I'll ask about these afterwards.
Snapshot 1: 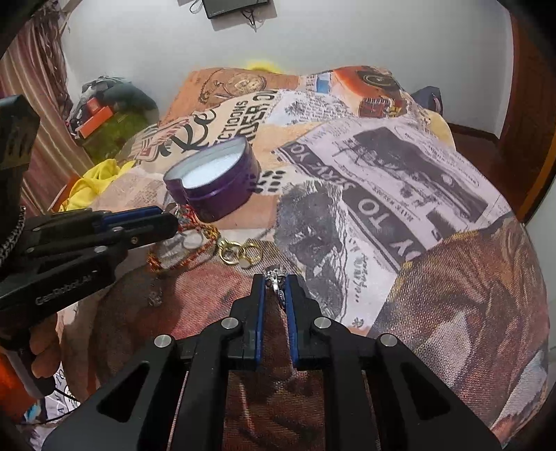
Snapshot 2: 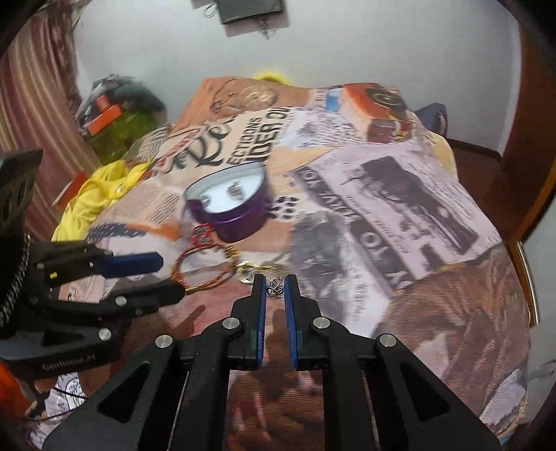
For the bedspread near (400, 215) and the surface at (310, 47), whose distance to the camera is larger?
the surface at (310, 47)
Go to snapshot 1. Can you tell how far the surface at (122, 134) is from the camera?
approximately 1.212 metres
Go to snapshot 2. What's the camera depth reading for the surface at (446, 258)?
approximately 0.136 metres
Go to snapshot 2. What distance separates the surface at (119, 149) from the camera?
approximately 1.251 metres
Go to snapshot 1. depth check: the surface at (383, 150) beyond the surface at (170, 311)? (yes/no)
yes
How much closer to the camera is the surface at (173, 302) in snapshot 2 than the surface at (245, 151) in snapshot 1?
0.056 metres
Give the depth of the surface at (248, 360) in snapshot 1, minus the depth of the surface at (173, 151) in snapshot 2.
-0.314 metres
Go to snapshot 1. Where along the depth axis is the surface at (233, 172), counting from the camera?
approximately 0.170 metres
